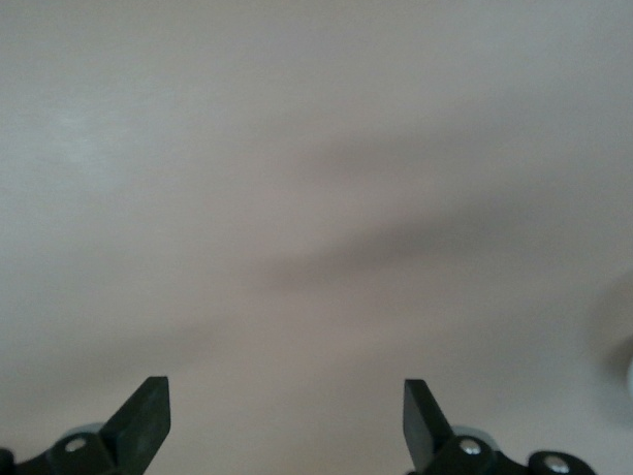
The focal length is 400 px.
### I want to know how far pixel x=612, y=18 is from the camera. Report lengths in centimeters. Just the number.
30.9

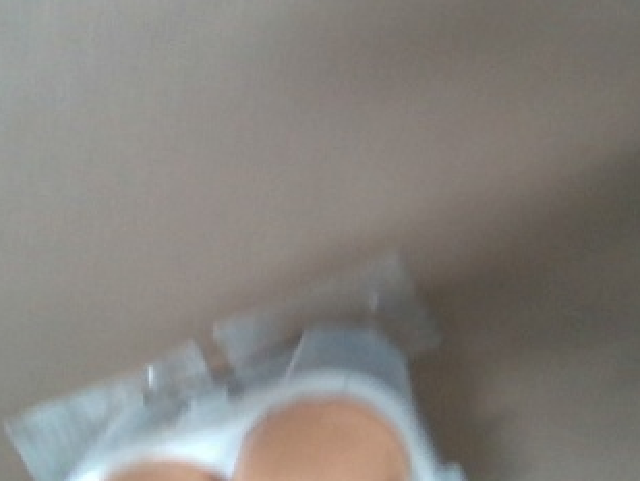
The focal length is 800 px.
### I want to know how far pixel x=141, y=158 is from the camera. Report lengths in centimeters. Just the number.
21.0

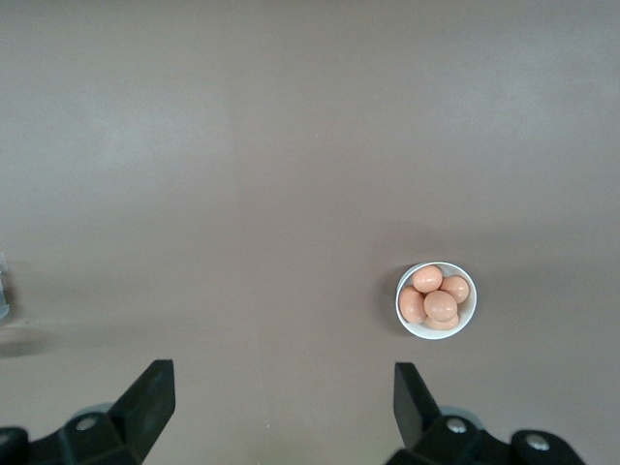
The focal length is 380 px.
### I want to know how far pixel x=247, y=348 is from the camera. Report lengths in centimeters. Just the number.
60.4

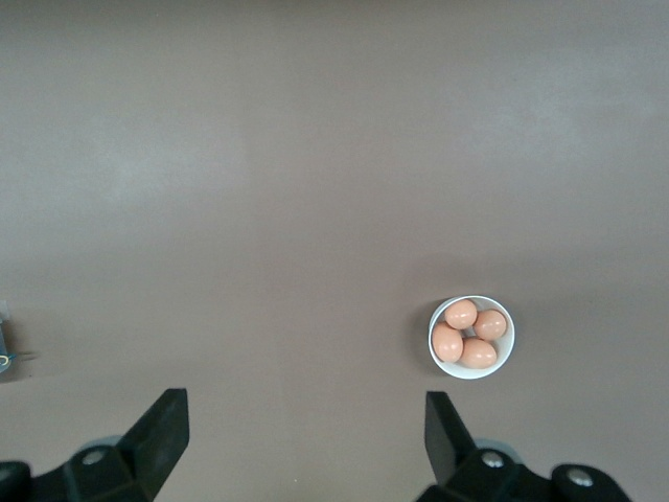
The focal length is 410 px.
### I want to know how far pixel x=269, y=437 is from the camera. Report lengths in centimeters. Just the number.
61.1

